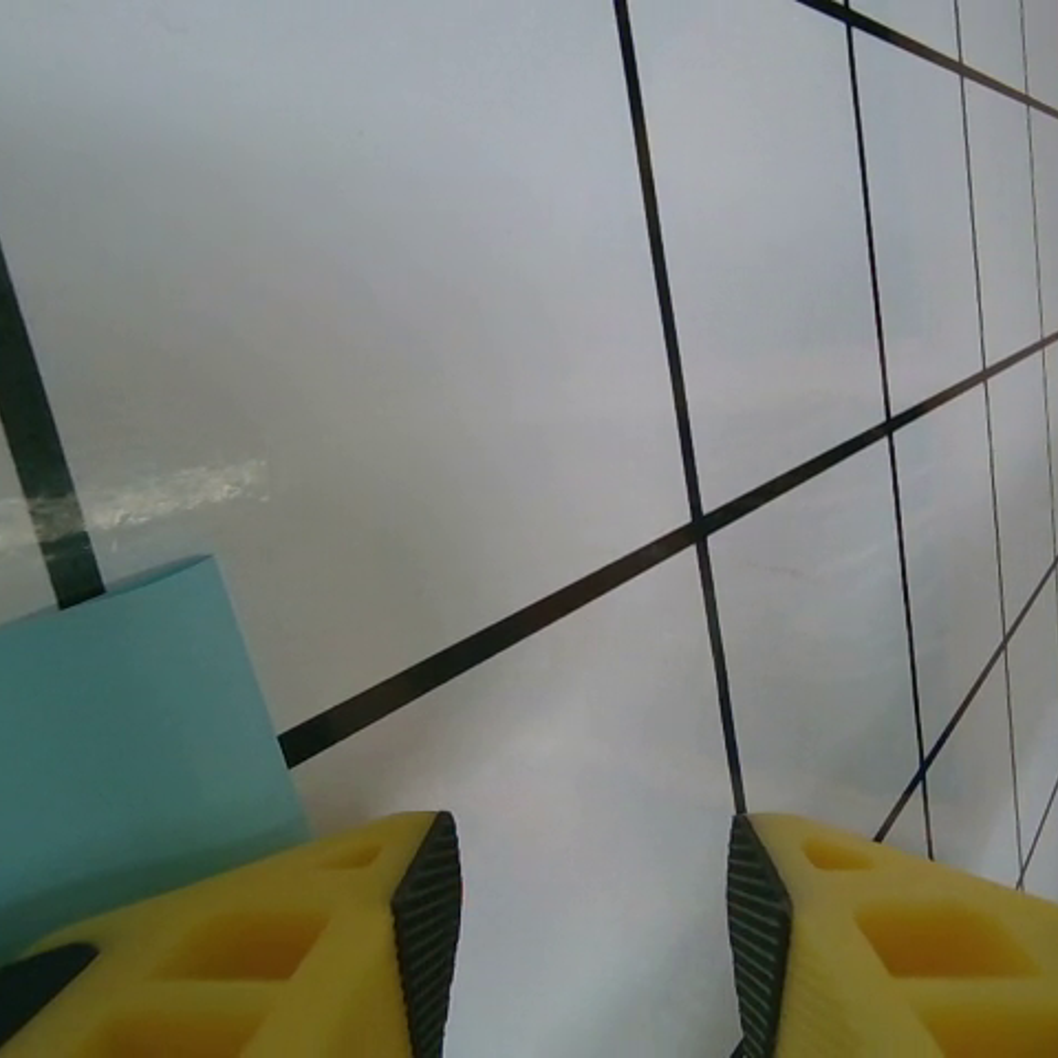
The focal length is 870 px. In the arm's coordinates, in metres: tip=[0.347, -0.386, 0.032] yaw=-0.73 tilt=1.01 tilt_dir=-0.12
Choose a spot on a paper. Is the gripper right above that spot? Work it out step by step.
Paper: at (67, 739)
Where the gripper would land: (443, 815)
Error right in the image ≈ -0.044 m
Error up in the image ≈ 0.016 m
Image right, in the arm's axes = (cos(yaw), sin(yaw)) = (cos(-0.73), sin(-0.73)) = (0.745, -0.667)
Image up, in the arm's axes = (-sin(yaw), cos(yaw)) = (0.667, 0.745)
Move = error right * image right + error up * image up = -0.044 * (0.745, -0.667) + 0.016 * (0.667, 0.745) = (-0.022, 0.041) m
Target = tip + move = (0.347, -0.386) + (-0.022, 0.041) = (0.325, -0.345) m
Distance to move = sqrt((-0.022)^2 + 0.041^2) = 0.047 m
Lined up (within 0.02 m)? 0.047 >= 0.02, so no
